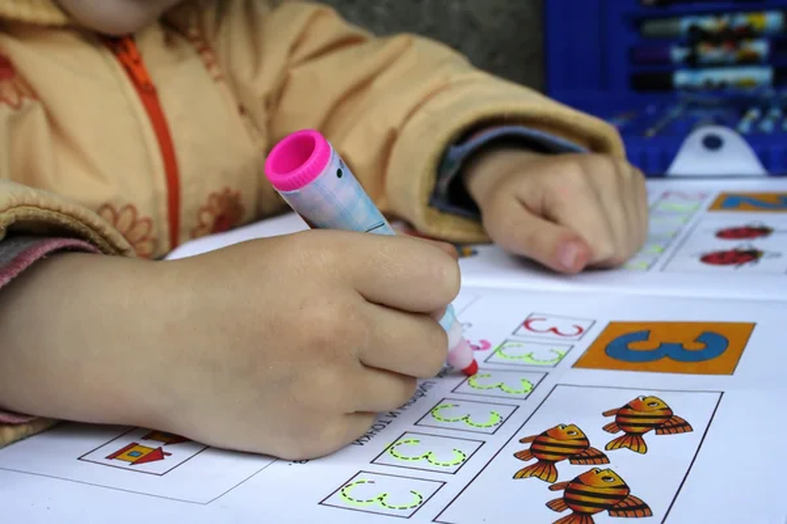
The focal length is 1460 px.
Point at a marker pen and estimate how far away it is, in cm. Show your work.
Location: (341, 208)
Endpoints: (281, 140), (478, 368)
Apparent span = sqrt((478 - 281)**2 + (368 - 140)**2) = 301 px
True span ~ 10.6 cm
Depth = focal length * true span / apparent span = 1460 * 10.6 / 301 = 51.4 cm
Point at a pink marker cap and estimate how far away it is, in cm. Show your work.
Location: (297, 160)
Endpoints: (270, 181), (324, 138)
Apparent span = sqrt((324 - 270)**2 + (181 - 138)**2) = 69 px
True span ~ 2.4 cm
Depth = focal length * true span / apparent span = 1460 * 2.4 / 69 = 50.8 cm
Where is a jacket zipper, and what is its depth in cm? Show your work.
Location: (158, 123)
Endpoints: (126, 37), (176, 246)
Apparent span = sqrt((176 - 126)**2 + (246 - 37)**2) = 215 px
True span ~ 11.3 cm
Depth = focal length * true span / apparent span = 1460 * 11.3 / 215 = 76.7 cm
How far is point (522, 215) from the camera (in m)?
0.709
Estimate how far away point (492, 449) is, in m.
0.520
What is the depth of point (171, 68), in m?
0.790
